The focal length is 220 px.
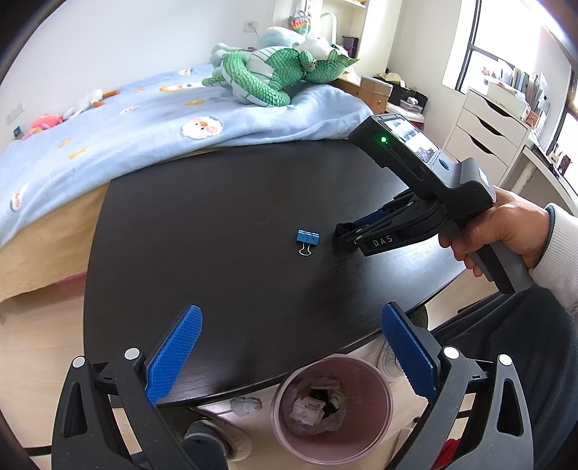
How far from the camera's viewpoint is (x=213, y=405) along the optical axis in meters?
0.418

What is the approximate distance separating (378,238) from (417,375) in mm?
129

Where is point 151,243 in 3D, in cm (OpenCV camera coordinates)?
(-17.8, -0.2, 24.1)

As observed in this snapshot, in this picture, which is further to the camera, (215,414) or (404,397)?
(404,397)

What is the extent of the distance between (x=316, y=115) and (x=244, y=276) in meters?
0.425

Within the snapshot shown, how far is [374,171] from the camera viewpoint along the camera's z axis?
403 millimetres

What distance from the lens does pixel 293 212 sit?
301 mm

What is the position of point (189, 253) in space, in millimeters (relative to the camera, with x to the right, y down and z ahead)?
(-119, 10, 240)

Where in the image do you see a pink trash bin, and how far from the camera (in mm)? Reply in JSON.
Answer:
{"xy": [331, 405], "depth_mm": 422}

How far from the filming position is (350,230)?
269 mm

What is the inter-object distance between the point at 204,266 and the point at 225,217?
7.9cm

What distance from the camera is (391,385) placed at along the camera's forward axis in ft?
1.594

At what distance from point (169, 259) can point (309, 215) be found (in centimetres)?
18.9

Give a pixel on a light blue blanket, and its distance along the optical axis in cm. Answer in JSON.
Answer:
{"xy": [145, 119], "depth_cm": 44.7}

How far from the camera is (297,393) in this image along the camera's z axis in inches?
17.00

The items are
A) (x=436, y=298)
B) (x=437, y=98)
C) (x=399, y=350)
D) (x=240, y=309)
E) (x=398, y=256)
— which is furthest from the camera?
(x=437, y=98)

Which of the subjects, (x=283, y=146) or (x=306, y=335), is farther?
(x=283, y=146)

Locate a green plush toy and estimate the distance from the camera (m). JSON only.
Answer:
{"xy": [275, 72], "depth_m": 0.427}

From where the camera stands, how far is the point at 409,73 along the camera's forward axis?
1193 millimetres

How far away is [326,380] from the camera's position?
455mm
